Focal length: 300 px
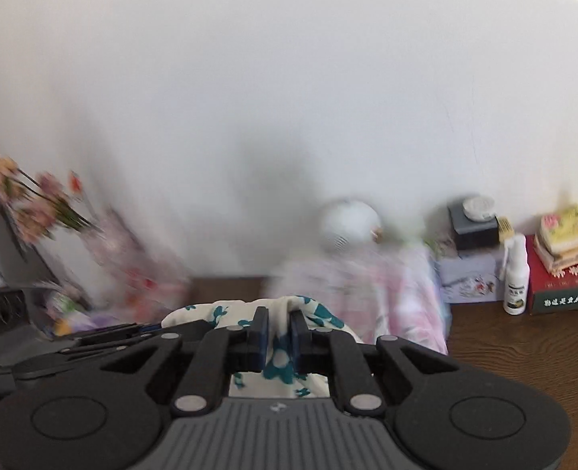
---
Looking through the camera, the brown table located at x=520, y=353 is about 8.4 inches away.
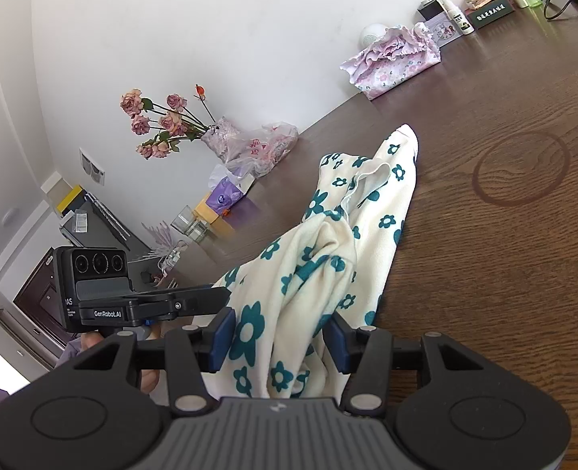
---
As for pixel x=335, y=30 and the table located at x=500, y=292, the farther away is pixel x=335, y=30.
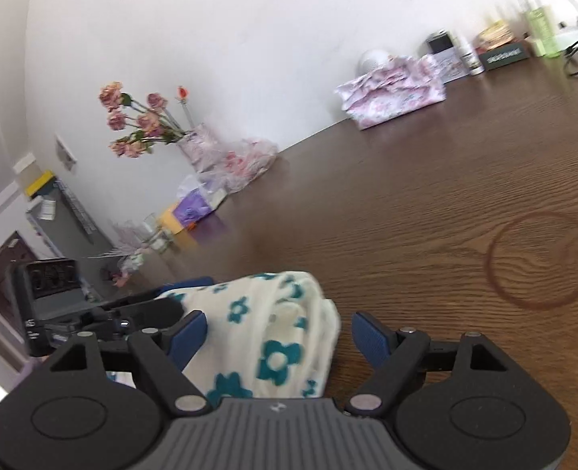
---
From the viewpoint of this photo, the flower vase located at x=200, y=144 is 38.7 inches away.
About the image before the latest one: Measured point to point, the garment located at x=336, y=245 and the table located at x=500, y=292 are 3.4 inches apart.
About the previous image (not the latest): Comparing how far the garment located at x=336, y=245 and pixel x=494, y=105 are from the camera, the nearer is the garment located at x=336, y=245.
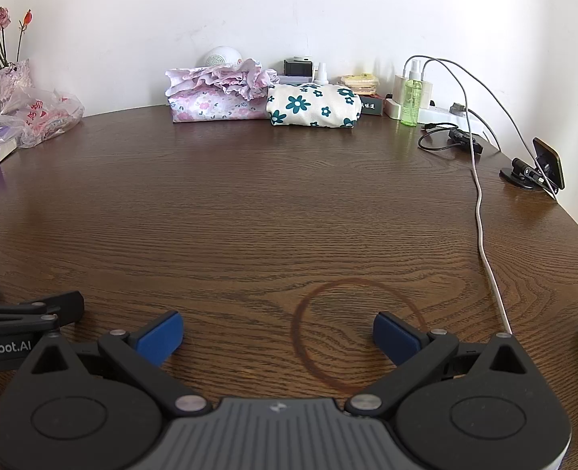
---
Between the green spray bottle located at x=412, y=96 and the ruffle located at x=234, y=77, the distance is 12.6 inches.
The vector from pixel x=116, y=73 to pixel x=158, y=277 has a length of 28.2 inches.
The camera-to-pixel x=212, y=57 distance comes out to 20.7 inches.
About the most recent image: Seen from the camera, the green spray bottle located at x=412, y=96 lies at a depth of 18.8 inches.
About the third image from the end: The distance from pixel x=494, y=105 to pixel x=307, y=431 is 11.9 inches.
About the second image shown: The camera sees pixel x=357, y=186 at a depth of 8.9 inches.
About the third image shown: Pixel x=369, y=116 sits 20.4 inches from the camera.
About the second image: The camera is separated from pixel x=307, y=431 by 1.8 inches.
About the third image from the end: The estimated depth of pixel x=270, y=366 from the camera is 4.6 inches.
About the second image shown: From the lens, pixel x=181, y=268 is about 33.8 inches away.
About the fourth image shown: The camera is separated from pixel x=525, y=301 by 6.4 inches.
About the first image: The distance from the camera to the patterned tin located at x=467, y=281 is 11.3 inches.
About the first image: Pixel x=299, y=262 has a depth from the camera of 14.6 inches.
